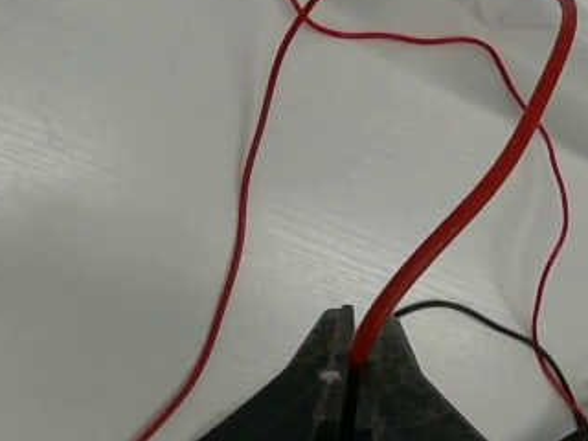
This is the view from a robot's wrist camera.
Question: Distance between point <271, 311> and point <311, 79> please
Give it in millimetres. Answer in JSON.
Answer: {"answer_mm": 108}

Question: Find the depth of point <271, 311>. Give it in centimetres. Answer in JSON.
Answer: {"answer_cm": 33.2}

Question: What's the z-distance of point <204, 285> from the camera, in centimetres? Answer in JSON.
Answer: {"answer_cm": 32.3}

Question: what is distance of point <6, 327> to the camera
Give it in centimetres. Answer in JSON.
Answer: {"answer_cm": 29.9}

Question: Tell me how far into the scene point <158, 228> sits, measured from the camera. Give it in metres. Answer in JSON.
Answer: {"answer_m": 0.317}

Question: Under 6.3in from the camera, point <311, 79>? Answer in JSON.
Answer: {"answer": false}

